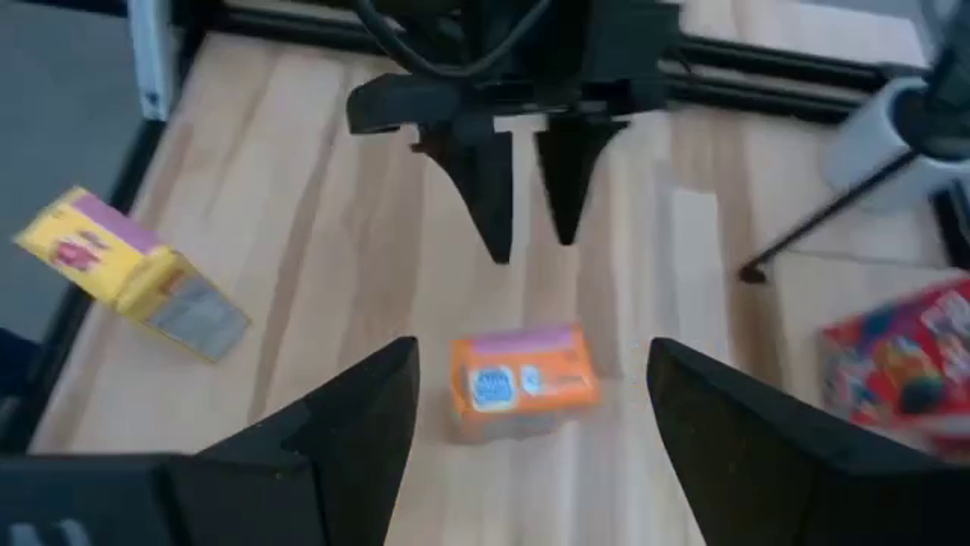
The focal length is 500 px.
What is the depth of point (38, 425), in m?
0.321
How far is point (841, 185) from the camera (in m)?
0.463
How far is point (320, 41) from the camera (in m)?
0.462
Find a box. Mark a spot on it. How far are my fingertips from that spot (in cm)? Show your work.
Where the fingertips would meet: pixel (535, 360), depth ≈ 10.9 cm
Box: pixel (109, 255), depth ≈ 23.8 cm
Ahead = object depth - fingertip depth = 23.8 - 10.9 = 12.9 cm
Right of the fingertips ≈ -19.4 cm
Down from the fingertips ≈ -2.8 cm
Total distance = √(ahead² + right² + down²) = √(12.9² + (-19.4)² + (-2.8)²) = 23.5 cm
